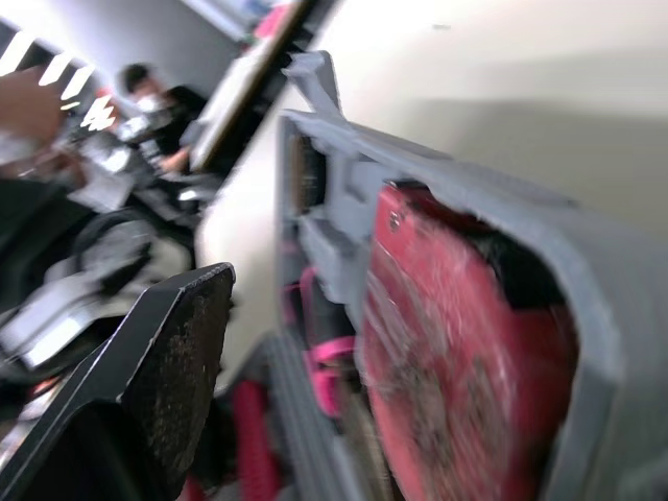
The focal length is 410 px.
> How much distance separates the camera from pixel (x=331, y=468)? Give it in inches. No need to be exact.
6in
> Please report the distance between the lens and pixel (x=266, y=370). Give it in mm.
245mm
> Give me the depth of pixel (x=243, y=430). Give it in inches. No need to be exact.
9in
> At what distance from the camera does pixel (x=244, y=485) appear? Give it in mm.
203mm
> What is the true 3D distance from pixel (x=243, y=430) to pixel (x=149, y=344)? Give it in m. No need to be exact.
0.19m
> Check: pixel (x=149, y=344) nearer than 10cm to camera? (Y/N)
Y
